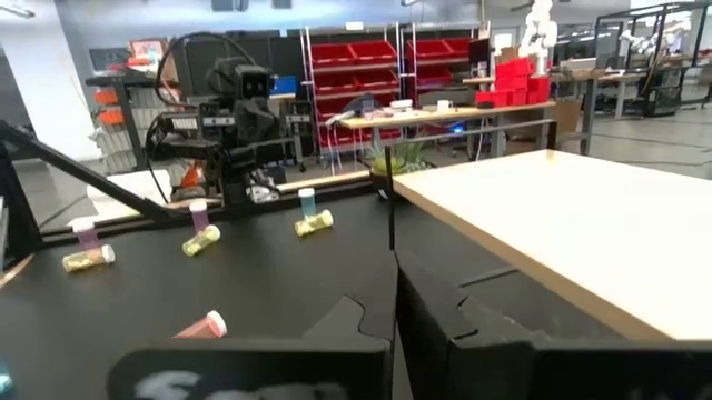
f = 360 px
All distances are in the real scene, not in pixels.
Point (292, 278) lies at a distance from point (52, 381) of about 25.2 cm.
The distance from point (76, 187) to point (590, 330) is 533.7 cm.
The camera sees point (590, 330) at a depth of 34.0 cm.
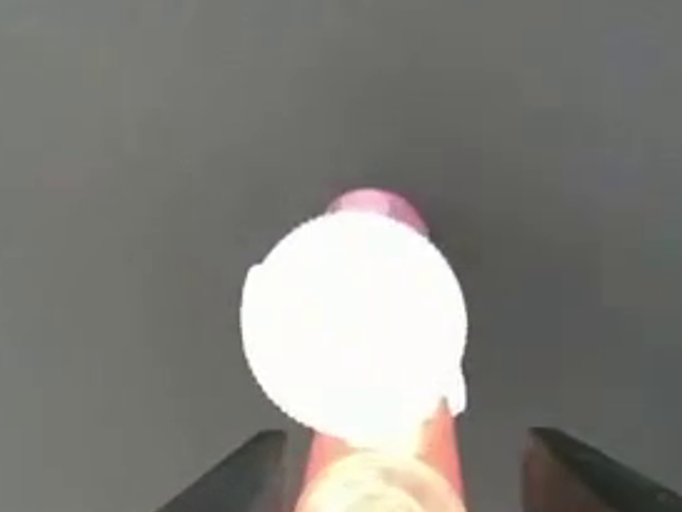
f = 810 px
Point (198, 198) lies at a distance from point (126, 343) of about 3.4 cm.
The distance from point (670, 86) to point (13, 31) is 12.2 cm.
The camera sees point (350, 83) at a depth of 15.2 cm.
